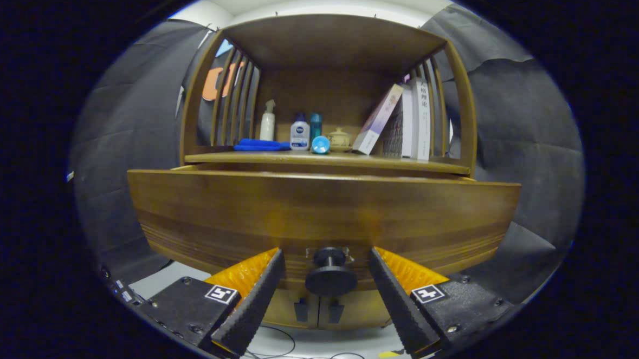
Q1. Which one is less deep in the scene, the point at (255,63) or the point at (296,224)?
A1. the point at (296,224)

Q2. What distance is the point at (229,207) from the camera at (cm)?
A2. around 13.2 cm

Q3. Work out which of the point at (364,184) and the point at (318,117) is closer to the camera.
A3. the point at (364,184)

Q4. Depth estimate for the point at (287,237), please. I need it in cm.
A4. around 13.6 cm

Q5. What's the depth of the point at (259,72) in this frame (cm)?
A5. around 50.0 cm

